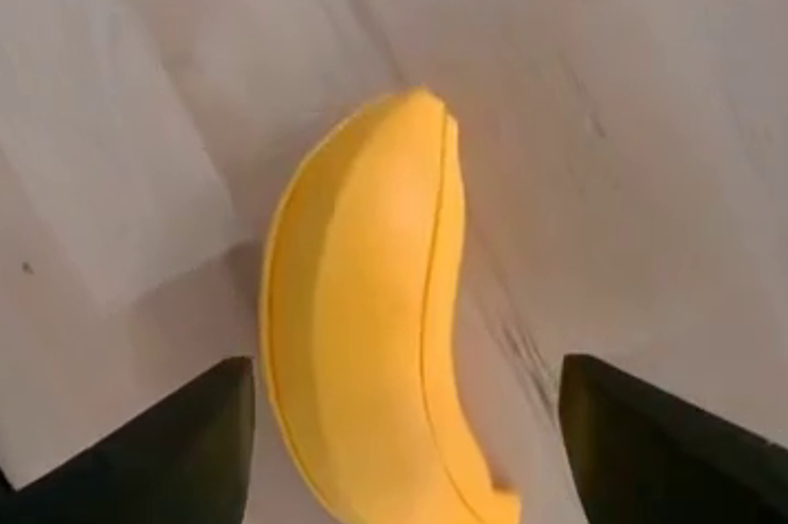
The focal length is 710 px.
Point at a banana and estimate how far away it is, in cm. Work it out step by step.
Position in the image: (362, 265)
Edge pixels: (262, 352), (451, 321)
Size in the image = √((451 - 262)² + (352 - 321)²) = 192 px
Real size ≈ 3.4 cm
Depth = focal length · real size / size in the image = 710 · 3.4 / 192 = 12.6 cm
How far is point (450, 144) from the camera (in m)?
0.125
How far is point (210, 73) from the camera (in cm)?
14.7
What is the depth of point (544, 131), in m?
0.138
